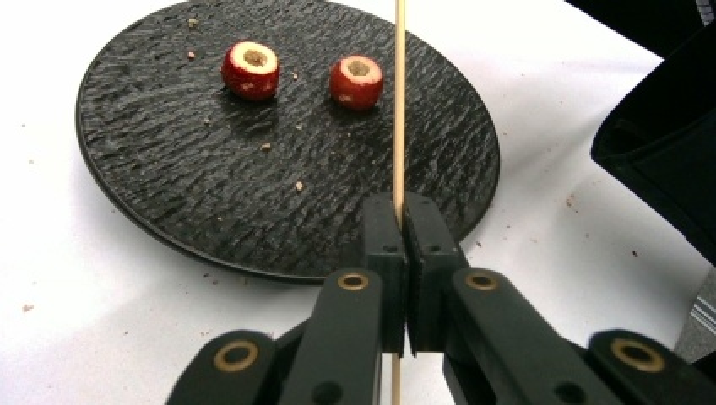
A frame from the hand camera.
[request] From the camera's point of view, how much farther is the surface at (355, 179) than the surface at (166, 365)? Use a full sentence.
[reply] From the camera, the surface at (355, 179) is more distant than the surface at (166, 365) by 5.5 cm.
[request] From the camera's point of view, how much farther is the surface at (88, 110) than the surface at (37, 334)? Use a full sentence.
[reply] From the camera, the surface at (88, 110) is more distant than the surface at (37, 334) by 3.1 cm.
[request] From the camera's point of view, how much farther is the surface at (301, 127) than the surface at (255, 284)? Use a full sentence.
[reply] From the camera, the surface at (301, 127) is more distant than the surface at (255, 284) by 4.6 cm.
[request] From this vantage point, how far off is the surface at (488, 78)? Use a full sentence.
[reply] Along the camera's viewing axis, the surface at (488, 78) is 28.7 cm out.
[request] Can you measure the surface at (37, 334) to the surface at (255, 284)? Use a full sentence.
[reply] The direct distance between the surface at (37, 334) and the surface at (255, 284) works out to 7.2 cm.
